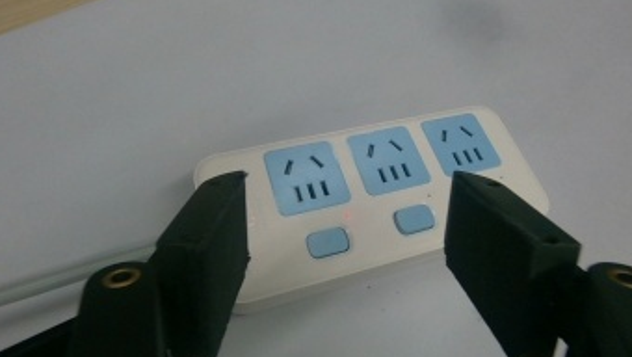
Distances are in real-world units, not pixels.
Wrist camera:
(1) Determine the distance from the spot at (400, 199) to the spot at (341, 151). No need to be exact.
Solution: 4 cm.
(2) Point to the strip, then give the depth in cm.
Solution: (365, 203), 19 cm
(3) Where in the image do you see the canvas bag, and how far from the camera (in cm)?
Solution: I can't tell, because I don't see any canvas bag.
